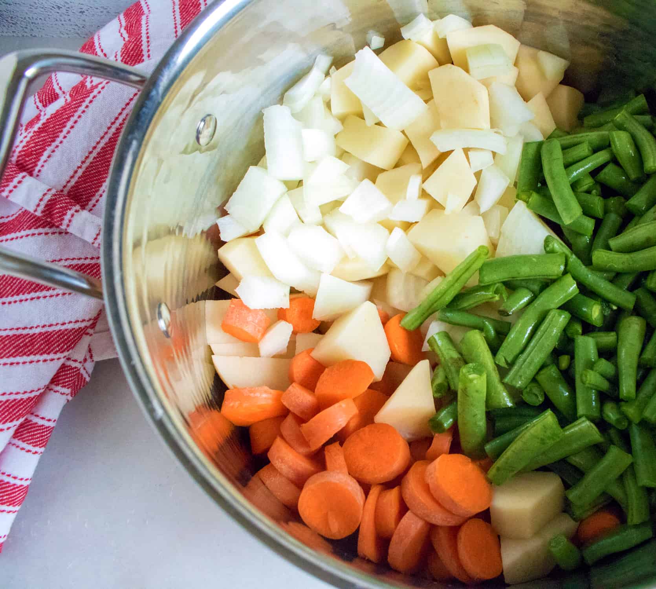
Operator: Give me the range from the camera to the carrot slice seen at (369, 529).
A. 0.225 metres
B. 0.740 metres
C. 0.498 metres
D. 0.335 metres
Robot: D. 0.335 metres
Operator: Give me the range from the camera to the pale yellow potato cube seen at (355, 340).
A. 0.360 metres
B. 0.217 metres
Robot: A. 0.360 metres
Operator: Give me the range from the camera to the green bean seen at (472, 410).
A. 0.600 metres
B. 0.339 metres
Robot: B. 0.339 metres
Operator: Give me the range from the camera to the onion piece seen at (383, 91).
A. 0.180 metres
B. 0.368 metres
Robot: B. 0.368 metres
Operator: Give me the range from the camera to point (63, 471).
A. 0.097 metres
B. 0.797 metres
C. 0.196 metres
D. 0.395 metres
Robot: D. 0.395 metres
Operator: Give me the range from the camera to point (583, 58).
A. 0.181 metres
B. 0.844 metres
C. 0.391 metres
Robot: C. 0.391 metres
